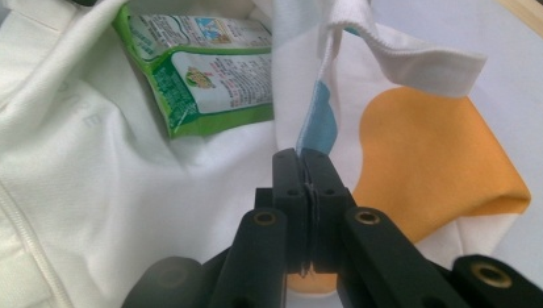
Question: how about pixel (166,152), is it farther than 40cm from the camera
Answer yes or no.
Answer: no

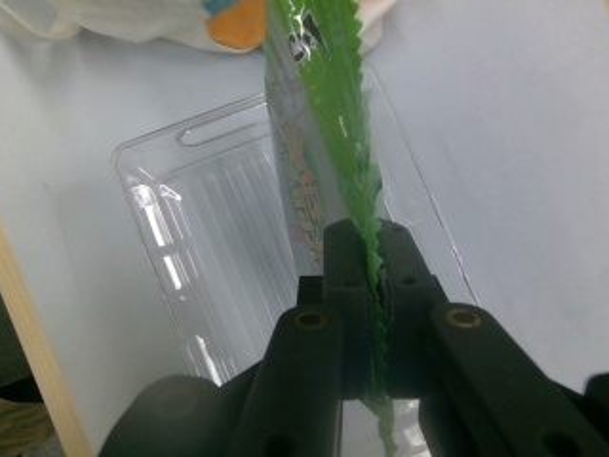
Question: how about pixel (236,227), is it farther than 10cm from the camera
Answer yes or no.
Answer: yes

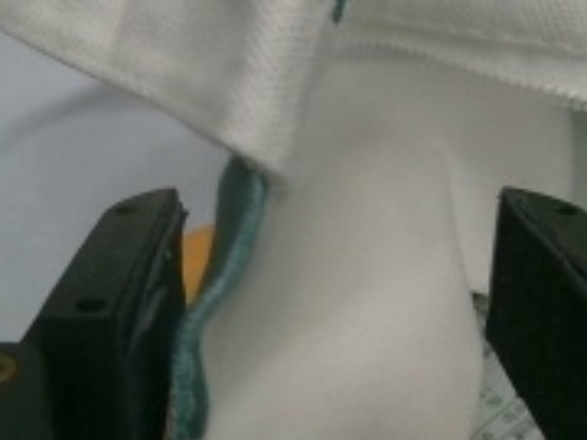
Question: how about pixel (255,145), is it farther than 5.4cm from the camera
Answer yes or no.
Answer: yes

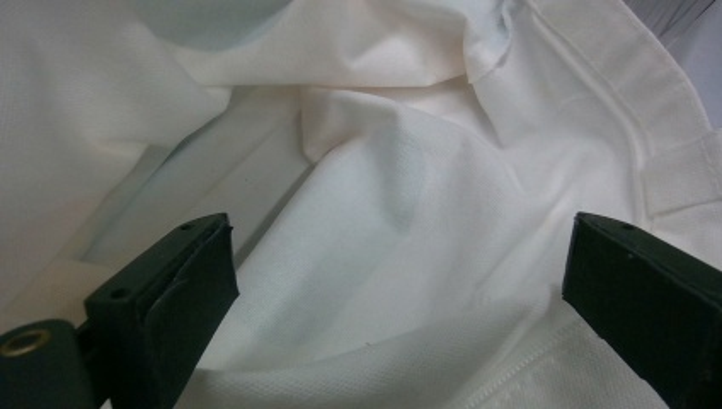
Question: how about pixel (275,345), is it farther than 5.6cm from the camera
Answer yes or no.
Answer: yes

